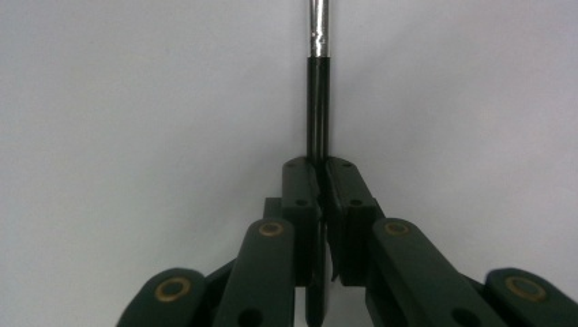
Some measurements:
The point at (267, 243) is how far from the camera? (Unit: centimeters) Approximately 6.3 cm.
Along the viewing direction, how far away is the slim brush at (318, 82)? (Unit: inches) Roughly 3.8 in from the viewpoint.
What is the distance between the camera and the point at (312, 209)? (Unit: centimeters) Roughly 7.0 cm.
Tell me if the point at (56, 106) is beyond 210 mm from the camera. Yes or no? No.
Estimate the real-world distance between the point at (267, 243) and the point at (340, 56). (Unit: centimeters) About 6.7 cm apart.
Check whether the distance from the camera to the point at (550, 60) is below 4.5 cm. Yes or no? No.
